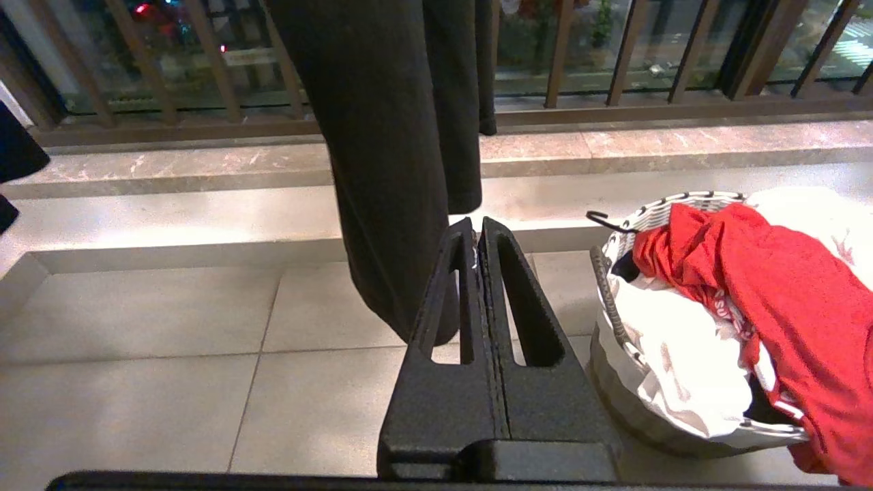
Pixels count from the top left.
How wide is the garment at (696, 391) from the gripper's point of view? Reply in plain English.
The real-world width of the garment at (696, 391) is close to 11.8cm.
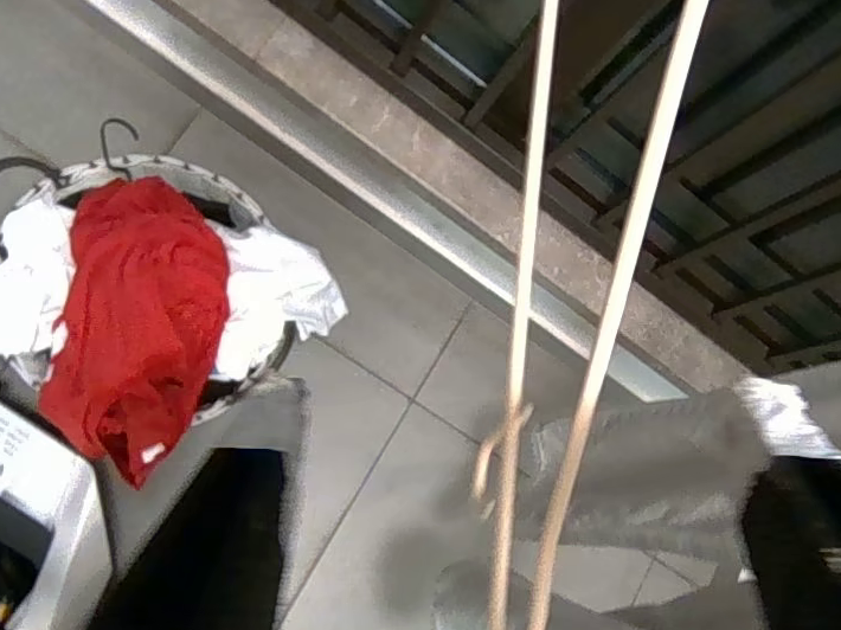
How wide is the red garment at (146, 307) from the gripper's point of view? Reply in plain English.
The real-world width of the red garment at (146, 307) is close to 19.4cm.
